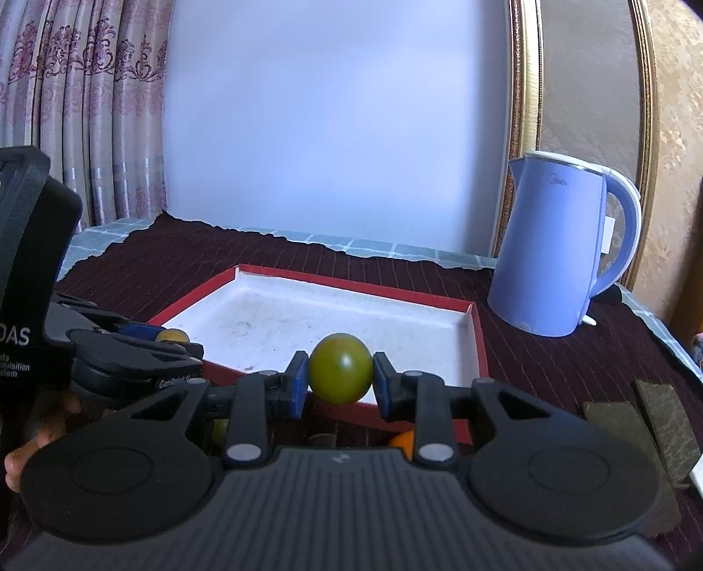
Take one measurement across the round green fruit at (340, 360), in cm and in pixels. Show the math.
True size ≈ 3.0 cm
Endpoints: (340, 333), (340, 404)
Size in the image = 404 − 333 = 71 px
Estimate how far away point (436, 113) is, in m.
0.751
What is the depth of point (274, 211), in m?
1.031
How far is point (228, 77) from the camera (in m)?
0.914
